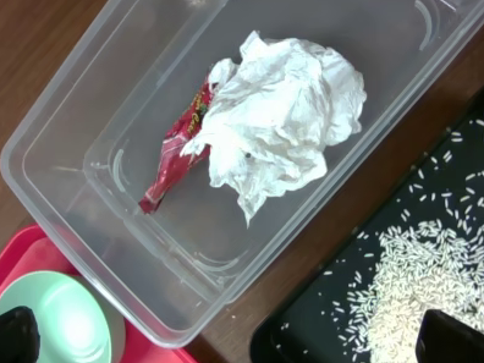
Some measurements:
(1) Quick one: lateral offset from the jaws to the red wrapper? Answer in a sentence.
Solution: The sideways correction needed to align the end effector with the red wrapper is 4.4 cm left.
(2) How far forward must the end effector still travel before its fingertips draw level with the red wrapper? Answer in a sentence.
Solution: Measured along the approach axis, the fingertips are short of the red wrapper by 23.3 cm.
